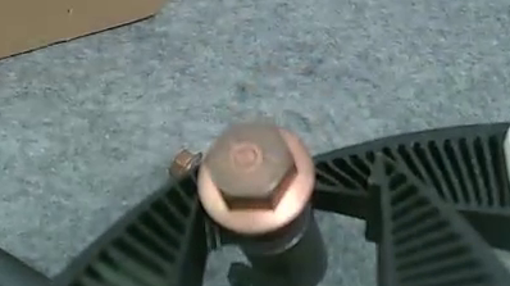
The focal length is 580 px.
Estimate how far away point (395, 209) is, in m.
0.110
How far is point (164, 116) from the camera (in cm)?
32.7
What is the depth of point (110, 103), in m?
0.321
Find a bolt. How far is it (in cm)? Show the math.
Location: (251, 164)
Edges: (231, 126), (274, 207)
Size in pixels = sqrt((274 - 231)**2 + (207 - 126)**2) = 92 px
Actual size ~ 1.8 cm
Depth = focal length * actual size / size in pixels = 580 * 1.8 / 92 = 11.3 cm
